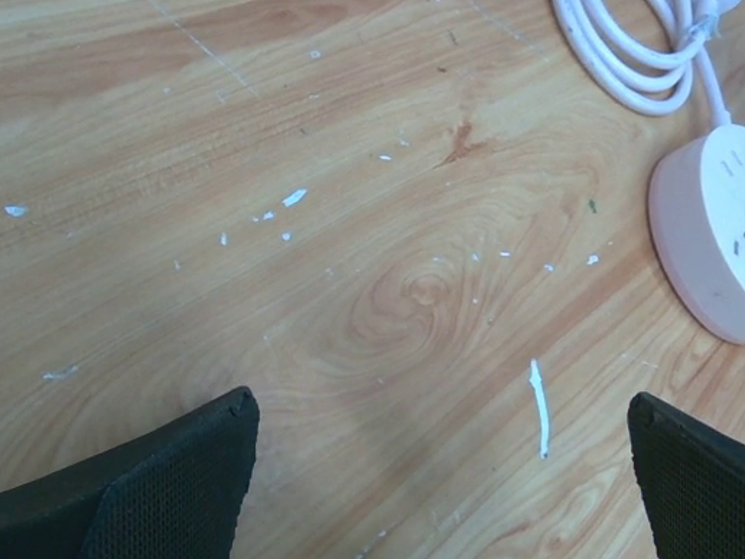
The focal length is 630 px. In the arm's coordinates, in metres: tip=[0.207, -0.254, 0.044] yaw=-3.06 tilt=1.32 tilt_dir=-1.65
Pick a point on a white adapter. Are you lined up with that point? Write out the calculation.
White adapter: at (739, 241)
Where the gripper would land if it went straight down: (371, 430)
Offset right in the image ≈ 0.151 m
Offset up in the image ≈ 0.096 m
Image right, in the arm's axes = (cos(yaw), sin(yaw)) = (cos(-3.06), sin(-3.06)) = (-0.997, -0.082)
Image up, in the arm's axes = (-sin(yaw), cos(yaw)) = (0.082, -0.997)
Move = offset right × image right + offset up × image up = 0.151 × (-0.997, -0.082) + 0.096 × (0.082, -0.997) = (-0.143, -0.108) m
Goal = tip + move = (0.207, -0.254) + (-0.143, -0.108) = (0.064, -0.362) m
Distance to move = √((-0.143)² + (-0.108)²) = 0.179 m
Lined up (within 0.02 m)? 0.179 ≥ 0.02, so no
